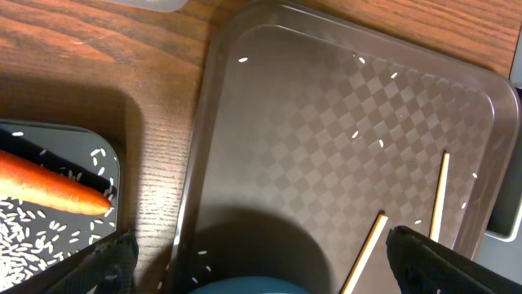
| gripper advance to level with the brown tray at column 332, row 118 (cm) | 14.4 |
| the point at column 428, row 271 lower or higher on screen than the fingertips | lower |
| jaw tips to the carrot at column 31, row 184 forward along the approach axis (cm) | 7.0 |
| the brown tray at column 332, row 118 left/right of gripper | right |
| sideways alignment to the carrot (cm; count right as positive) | -14.9 |
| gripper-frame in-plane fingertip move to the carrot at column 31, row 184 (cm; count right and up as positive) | -14.9, -2.4 |
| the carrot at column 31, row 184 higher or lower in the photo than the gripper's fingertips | higher |
